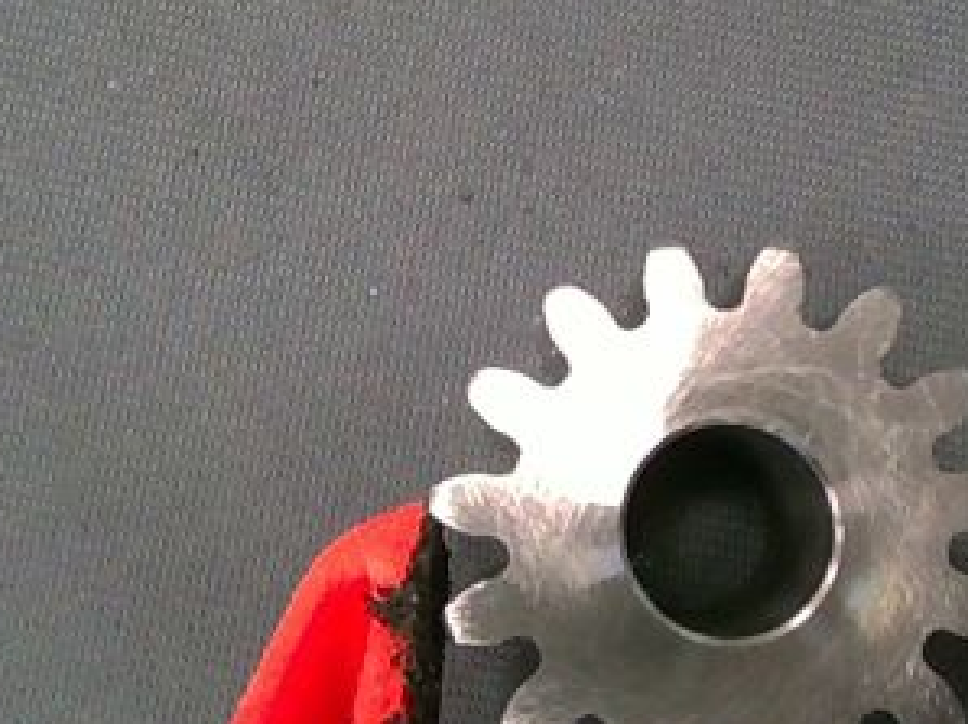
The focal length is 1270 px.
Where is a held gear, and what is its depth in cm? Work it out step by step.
Position in the image: (540, 530)
Endpoints: (459, 639), (940, 468)
Size in pixels = √((940 − 459)² + (639 − 468)²) = 510 px
Real size ≈ 3.8 cm
Distance = focal length × real size ÷ size in pixels = 1270 × 3.8 ÷ 510 = 9.5 cm
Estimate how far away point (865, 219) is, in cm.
11.6
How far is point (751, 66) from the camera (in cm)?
11.9
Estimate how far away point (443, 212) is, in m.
0.114
